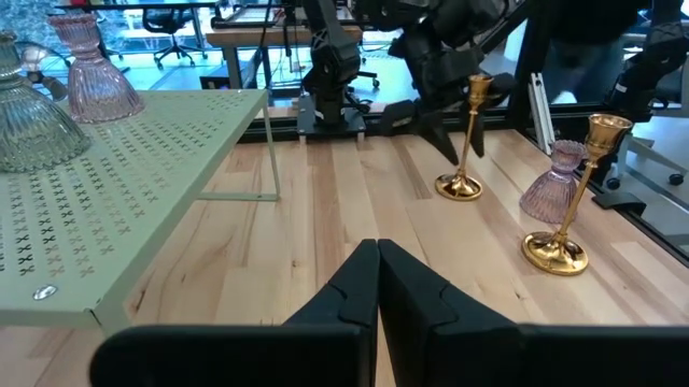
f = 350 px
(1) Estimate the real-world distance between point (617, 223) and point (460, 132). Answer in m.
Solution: 0.310 m
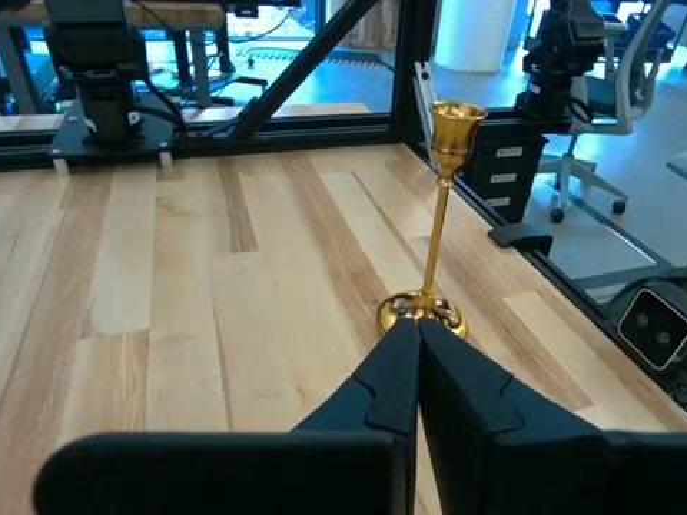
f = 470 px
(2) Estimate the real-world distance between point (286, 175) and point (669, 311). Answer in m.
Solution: 0.410 m
